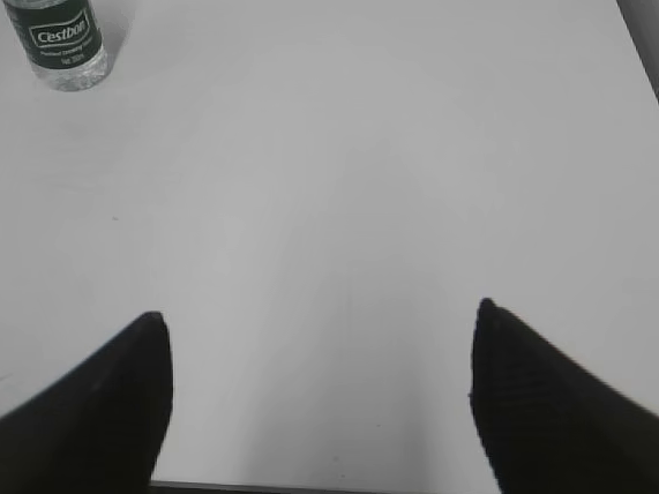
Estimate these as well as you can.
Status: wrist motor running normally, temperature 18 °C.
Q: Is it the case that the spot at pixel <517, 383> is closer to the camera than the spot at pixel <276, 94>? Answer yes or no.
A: yes
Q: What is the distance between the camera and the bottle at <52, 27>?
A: 15.6 inches.
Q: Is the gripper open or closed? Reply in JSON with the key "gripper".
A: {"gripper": "open"}
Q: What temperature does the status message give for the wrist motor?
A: The wrist motor temperature is 18 °C.
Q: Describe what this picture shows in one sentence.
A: A mostly bare white surface with the lower part of a Cestbon water bottle in the top left corner and two dark gripper fingers at the bottom.
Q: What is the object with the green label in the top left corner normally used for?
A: Holding drinking water
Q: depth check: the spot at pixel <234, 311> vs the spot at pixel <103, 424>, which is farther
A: The spot at pixel <234, 311> is more distant.
